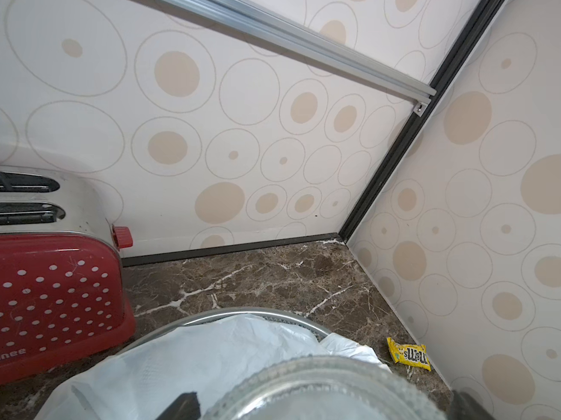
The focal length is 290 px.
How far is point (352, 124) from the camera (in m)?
0.65
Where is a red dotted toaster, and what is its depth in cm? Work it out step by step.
Pixel: (23, 305)
Endpoints: (25, 169), (25, 376)
Size in the image = 376 - 169 = 207 px
Real size: about 24.2 cm
Distance from the camera = focal length * real size / size in the image = 290 * 24.2 / 207 = 33.9 cm
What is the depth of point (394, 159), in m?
0.78
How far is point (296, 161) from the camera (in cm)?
63.4
